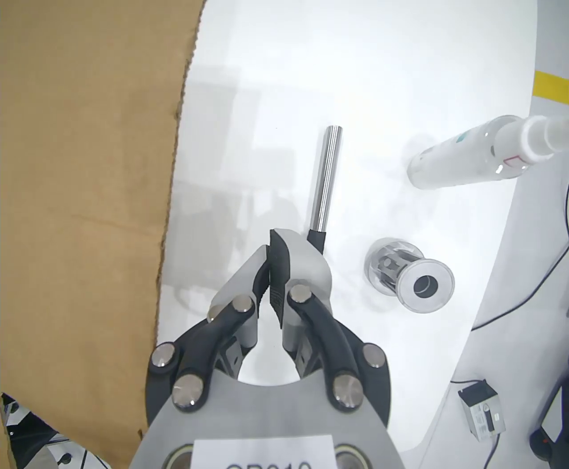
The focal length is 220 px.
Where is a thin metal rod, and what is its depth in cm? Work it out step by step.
Position in the image: (332, 137)
Edge pixels: (316, 231), (334, 125)
Span in pixels = sqrt((334 - 316)^2 + (231 - 125)^2) = 108 px
True span: about 10.7 cm
Distance = focal length * true span / span in pixels = 220 * 10.7 / 108 = 21.8 cm
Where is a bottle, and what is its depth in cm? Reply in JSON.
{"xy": [500, 149], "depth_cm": 11.6}
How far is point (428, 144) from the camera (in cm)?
21.5
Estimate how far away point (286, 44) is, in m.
0.214
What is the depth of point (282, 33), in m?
0.213
